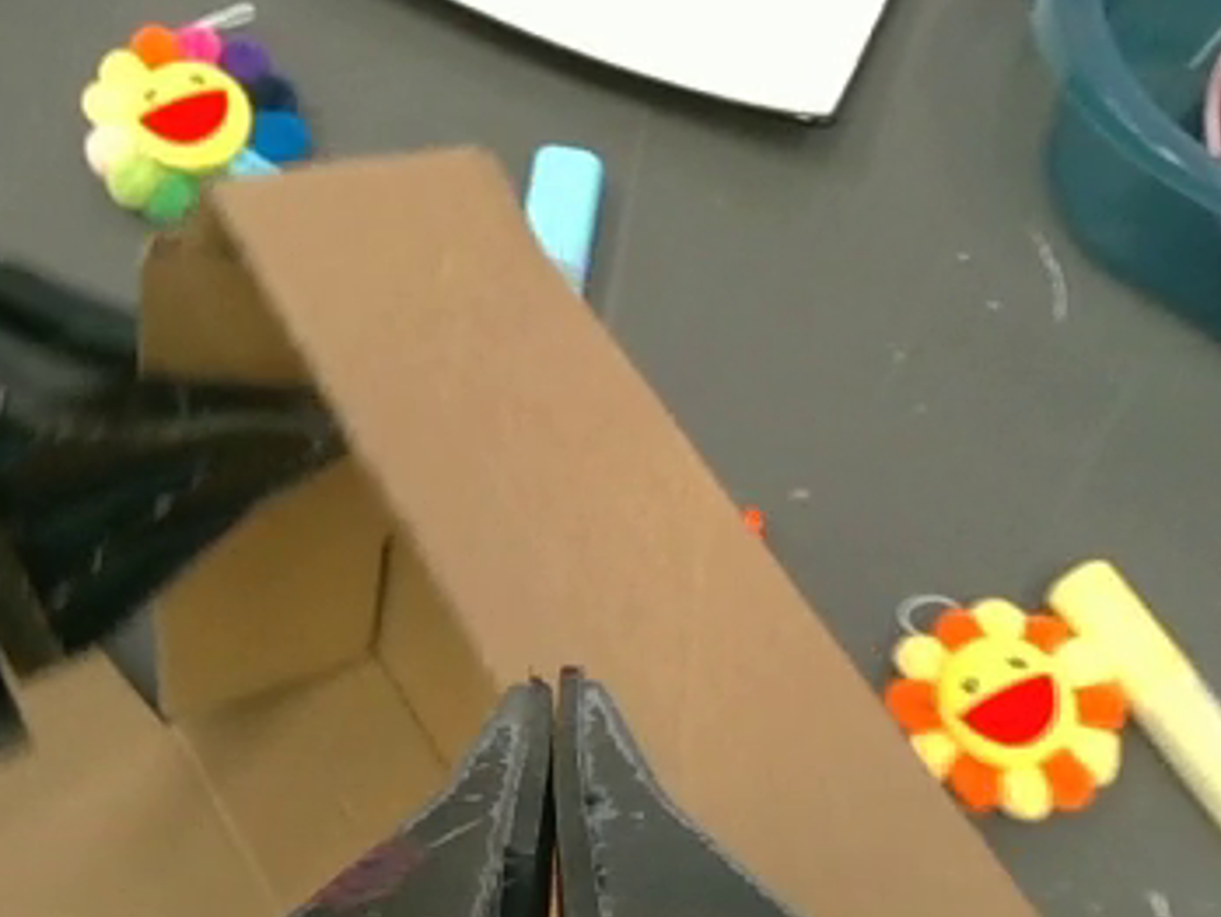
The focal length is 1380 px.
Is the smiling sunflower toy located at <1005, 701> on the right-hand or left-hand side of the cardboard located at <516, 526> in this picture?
right
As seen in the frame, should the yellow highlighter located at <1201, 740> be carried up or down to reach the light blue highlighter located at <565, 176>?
up
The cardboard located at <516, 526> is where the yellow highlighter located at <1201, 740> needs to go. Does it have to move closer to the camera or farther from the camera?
closer
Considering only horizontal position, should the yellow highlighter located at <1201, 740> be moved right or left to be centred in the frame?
left
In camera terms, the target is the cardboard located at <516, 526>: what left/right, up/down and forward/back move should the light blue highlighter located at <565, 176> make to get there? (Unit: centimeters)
0.3 cm to the left, 11.5 cm down and 24.8 cm back
